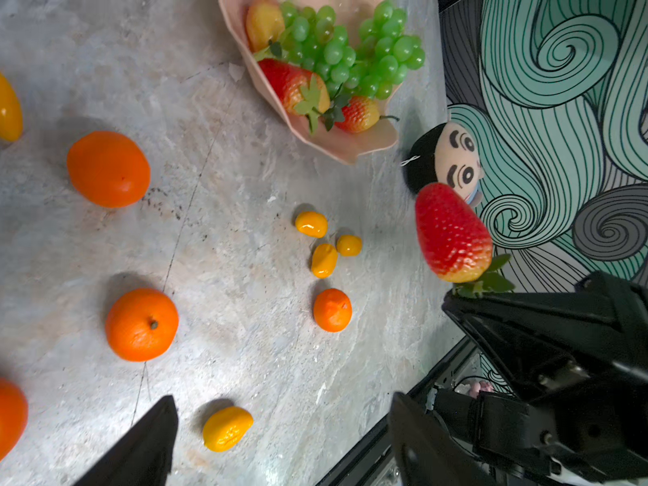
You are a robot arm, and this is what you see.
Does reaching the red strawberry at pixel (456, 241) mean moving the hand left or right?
Right
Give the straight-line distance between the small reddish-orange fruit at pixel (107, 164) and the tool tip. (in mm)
150 millimeters
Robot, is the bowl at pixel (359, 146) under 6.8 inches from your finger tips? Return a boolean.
False
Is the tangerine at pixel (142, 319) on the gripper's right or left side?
Left
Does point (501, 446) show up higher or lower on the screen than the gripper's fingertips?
Lower
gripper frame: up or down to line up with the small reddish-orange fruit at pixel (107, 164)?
Up
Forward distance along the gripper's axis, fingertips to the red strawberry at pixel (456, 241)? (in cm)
8.2 centimeters
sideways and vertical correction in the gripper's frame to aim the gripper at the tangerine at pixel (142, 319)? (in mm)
Left 85 millimeters and down 21 millimeters
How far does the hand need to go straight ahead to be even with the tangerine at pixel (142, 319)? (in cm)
6.5 centimeters
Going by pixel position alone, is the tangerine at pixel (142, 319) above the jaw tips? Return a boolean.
True
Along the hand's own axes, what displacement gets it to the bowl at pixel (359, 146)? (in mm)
Right 77 millimeters, up 50 millimeters and forward 232 millimeters
